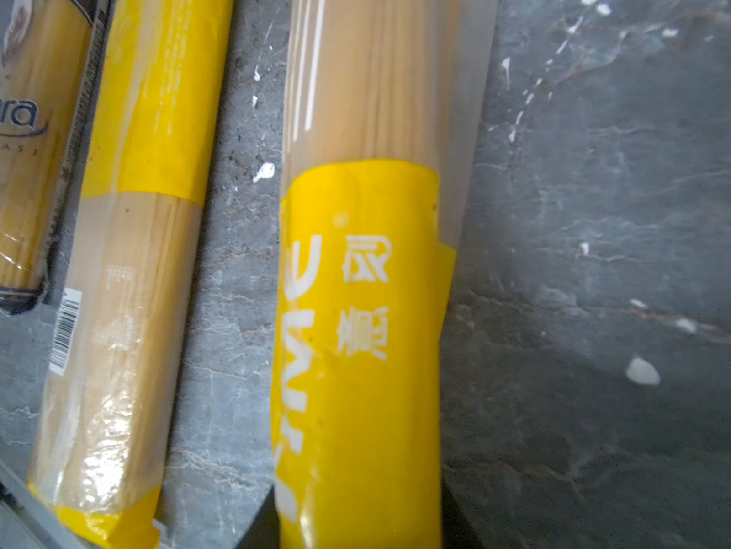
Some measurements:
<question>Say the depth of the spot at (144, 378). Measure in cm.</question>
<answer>About 13.4 cm.</answer>
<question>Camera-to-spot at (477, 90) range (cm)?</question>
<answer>About 11.7 cm.</answer>
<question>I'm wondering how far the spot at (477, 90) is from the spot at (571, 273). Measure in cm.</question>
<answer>About 7.1 cm.</answer>
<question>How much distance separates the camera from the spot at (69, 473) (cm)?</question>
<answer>About 13.0 cm.</answer>
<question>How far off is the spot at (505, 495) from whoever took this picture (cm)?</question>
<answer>About 9.9 cm.</answer>
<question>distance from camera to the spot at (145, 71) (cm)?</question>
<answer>About 15.0 cm.</answer>
